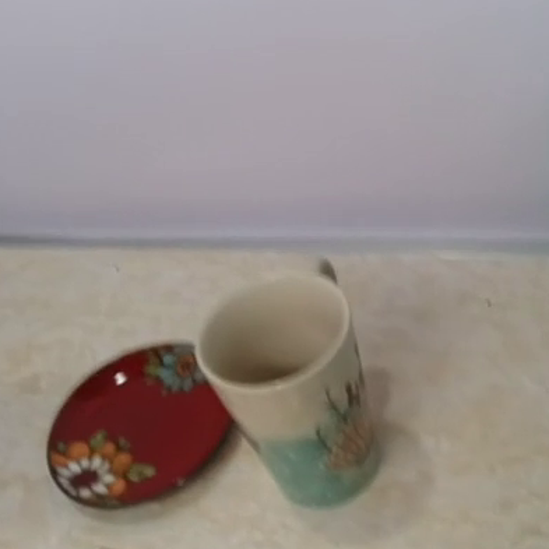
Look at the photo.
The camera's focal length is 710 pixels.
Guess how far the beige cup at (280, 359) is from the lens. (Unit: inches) Close to 18.2 inches.
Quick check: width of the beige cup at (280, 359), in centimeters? I'd put it at 7.9 centimeters.
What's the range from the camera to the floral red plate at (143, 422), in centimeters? The camera is 54.5 centimeters from the floral red plate at (143, 422).
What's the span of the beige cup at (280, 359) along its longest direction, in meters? I'd guess 0.152 meters.
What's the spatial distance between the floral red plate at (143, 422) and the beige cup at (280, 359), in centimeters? approx 15.8 centimeters
